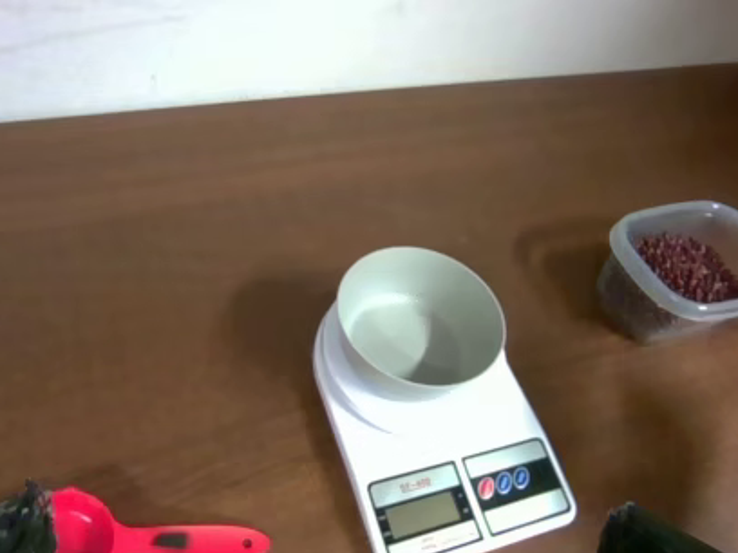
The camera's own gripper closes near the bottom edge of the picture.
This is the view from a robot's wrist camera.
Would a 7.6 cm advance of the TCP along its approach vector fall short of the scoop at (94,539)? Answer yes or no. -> Yes.
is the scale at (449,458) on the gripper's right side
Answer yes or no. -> Yes.
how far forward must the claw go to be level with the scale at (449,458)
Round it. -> About 26 cm along the axis.
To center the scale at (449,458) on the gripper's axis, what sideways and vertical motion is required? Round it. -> It's 8 cm to the right and 19 cm down.
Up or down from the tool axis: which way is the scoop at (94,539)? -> The gripper should go down.
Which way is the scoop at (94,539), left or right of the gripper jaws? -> From what I can see, left.
